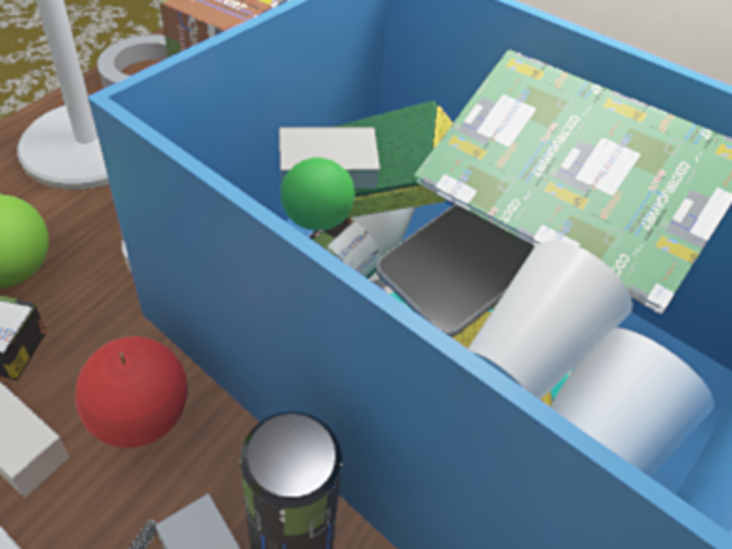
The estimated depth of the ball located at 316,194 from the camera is 44 centimeters.
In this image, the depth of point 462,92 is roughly 60 centimeters.
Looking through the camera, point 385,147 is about 52 centimeters away.
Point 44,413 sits 51 centimeters from the camera.
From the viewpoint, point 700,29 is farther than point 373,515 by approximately 40 centimeters.
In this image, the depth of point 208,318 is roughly 48 centimeters.
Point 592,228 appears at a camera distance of 44 centimeters.
